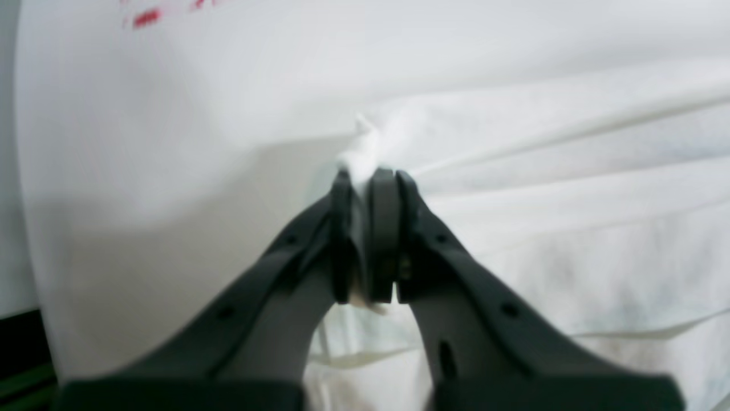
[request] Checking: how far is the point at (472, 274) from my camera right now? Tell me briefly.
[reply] The depth of the point at (472, 274) is 71 millimetres.
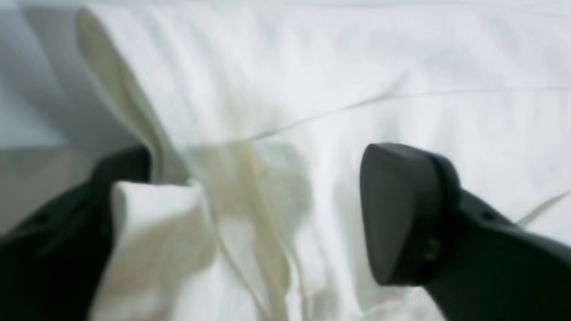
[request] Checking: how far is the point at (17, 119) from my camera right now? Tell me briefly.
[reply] The depth of the point at (17, 119) is 103 millimetres.
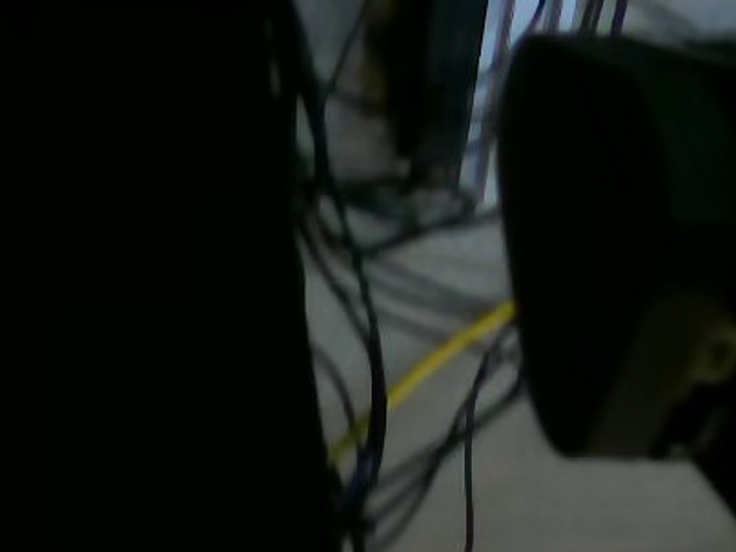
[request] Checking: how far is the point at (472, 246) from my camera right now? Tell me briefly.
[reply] The depth of the point at (472, 246) is 791 millimetres.
